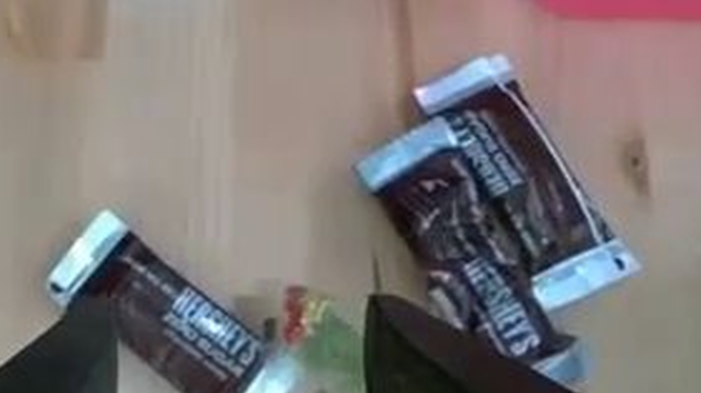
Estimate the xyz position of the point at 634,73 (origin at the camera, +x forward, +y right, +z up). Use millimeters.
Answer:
(289, 90, 40)

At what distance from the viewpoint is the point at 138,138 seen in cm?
26.0

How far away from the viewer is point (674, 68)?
0.29m

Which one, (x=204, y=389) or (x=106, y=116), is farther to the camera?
(x=106, y=116)

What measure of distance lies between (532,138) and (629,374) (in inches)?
2.95

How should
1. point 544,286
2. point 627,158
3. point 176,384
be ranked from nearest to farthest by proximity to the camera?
point 176,384 → point 544,286 → point 627,158

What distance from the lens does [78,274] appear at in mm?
238

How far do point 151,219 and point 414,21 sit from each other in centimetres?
11.1

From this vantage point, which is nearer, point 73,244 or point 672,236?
point 73,244

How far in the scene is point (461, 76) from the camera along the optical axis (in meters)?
0.28

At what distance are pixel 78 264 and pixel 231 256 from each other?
4.7cm

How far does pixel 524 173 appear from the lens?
0.26 m

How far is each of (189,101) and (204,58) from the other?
0.02 metres

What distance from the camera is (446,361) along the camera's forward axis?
0.288 feet

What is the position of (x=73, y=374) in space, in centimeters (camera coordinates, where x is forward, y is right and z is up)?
(7.7, -2.7, -1.8)

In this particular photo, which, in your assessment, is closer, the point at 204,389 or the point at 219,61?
the point at 204,389

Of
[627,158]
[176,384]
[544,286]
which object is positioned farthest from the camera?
[627,158]

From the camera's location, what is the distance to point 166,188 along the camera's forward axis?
0.26 m

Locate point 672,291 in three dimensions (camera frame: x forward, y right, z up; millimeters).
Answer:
(269, 95, -29)

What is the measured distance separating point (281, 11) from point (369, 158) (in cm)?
6.4

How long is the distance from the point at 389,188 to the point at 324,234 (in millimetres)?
25

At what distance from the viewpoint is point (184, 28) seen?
273mm

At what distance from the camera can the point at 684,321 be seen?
267mm
